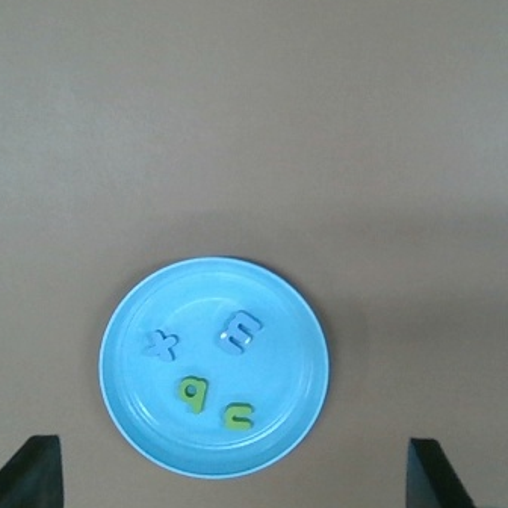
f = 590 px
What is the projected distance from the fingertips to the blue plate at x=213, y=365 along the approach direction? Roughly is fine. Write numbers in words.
Thirty-six centimetres.

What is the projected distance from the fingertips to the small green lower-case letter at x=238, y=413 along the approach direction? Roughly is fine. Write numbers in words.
Thirty-six centimetres.

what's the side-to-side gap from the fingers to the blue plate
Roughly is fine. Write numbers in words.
Four centimetres to the left.

